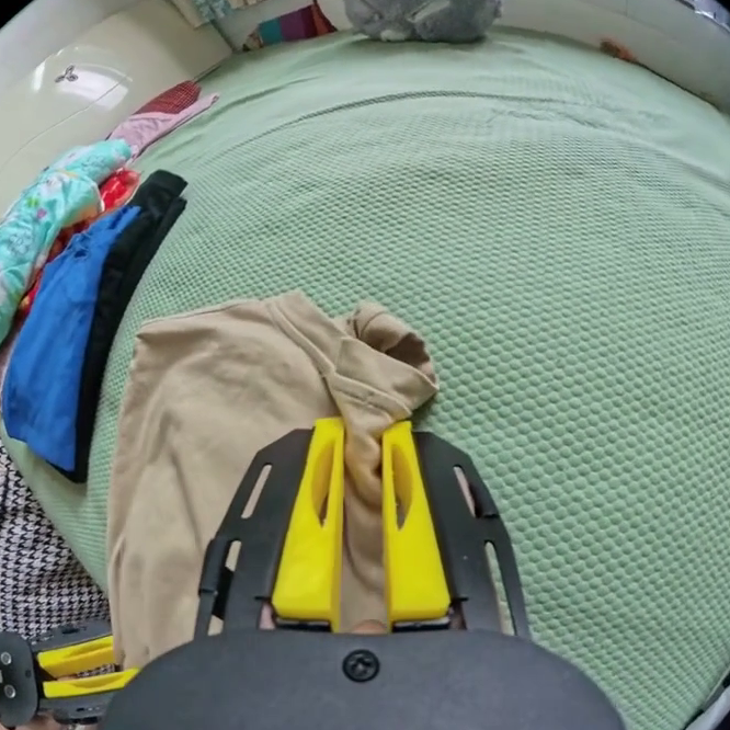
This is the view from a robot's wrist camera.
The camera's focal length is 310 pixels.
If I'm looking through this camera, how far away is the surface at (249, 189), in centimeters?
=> 30.3 cm
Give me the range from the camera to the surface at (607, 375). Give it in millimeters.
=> 139 mm
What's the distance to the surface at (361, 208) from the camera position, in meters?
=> 0.238 m
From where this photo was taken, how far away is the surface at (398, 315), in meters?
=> 0.190 m
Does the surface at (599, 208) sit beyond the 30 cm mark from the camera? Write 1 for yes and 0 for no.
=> 0
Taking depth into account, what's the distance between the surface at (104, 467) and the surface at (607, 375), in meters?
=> 0.416 m
